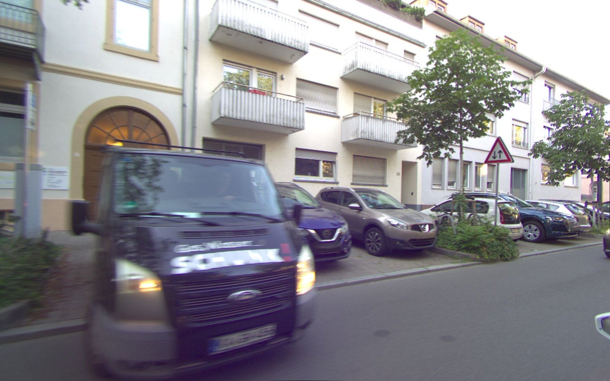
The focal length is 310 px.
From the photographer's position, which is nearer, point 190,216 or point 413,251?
point 190,216

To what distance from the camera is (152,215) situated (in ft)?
9.26

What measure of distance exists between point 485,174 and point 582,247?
11.0m

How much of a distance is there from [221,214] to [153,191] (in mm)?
1505

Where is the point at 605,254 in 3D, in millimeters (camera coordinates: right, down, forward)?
(8245, 1647, 8662)

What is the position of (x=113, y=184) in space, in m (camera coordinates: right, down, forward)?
(-1.83, -0.07, 2.94)

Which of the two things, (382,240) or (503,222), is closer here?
(382,240)

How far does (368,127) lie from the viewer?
13.1m

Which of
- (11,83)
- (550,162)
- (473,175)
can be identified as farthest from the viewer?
(473,175)

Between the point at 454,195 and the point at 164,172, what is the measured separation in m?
7.77

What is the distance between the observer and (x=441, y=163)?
17789 millimetres

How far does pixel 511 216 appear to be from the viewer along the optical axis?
10166mm

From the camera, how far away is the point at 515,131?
23.1 meters

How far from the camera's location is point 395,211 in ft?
25.6

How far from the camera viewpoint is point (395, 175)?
51.7 feet

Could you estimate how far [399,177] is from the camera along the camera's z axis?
17.4 metres

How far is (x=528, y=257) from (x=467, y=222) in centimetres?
182

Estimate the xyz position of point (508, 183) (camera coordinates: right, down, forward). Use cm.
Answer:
(1417, -63, 2198)

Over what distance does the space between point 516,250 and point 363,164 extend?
7.23 m

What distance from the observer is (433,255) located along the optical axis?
7.97 m

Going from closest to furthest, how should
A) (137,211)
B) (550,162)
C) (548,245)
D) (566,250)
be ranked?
(137,211) → (566,250) → (548,245) → (550,162)

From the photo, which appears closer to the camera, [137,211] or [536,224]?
[137,211]

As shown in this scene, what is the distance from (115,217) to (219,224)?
0.87m
